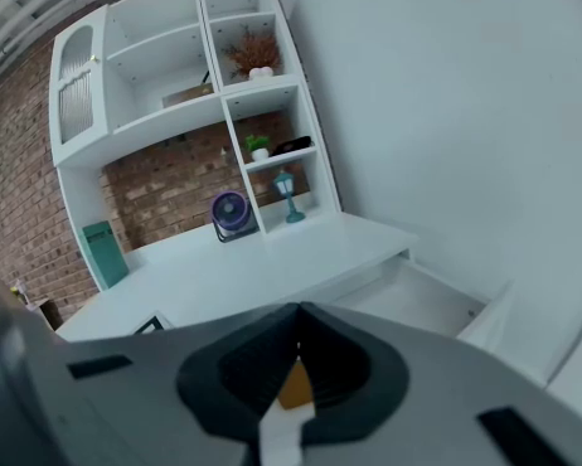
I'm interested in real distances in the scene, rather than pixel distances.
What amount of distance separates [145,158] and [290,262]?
0.869 metres

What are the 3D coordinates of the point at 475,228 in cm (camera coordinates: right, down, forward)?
(42.4, 0.4, 33.0)

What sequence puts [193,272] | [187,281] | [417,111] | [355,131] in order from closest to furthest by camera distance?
[417,111] → [187,281] → [193,272] → [355,131]

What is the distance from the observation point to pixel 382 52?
0.337 m

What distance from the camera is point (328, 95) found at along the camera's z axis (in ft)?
2.121

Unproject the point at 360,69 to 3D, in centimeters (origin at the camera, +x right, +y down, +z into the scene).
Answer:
(21.5, -50.1, 43.5)

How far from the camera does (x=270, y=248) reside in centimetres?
55.8

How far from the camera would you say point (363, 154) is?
61.3 centimetres

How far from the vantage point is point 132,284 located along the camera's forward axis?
22.41 inches

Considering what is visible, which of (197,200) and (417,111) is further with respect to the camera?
(197,200)

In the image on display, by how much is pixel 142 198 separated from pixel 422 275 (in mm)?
1108

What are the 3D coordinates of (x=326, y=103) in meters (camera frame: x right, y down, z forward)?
(0.150, -0.545, 0.682)

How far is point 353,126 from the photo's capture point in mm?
598

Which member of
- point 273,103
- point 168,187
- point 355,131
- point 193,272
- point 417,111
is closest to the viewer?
point 417,111

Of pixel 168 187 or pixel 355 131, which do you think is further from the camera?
pixel 168 187

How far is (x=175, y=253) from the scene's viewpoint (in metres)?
0.810

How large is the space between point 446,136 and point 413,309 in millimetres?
383

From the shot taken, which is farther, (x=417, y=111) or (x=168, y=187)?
(x=168, y=187)

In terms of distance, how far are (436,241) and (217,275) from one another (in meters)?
0.605

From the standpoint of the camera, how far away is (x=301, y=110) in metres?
0.596

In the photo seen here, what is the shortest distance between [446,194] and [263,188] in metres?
0.744

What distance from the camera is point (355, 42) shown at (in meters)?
0.388

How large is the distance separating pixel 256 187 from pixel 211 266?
47.2 cm
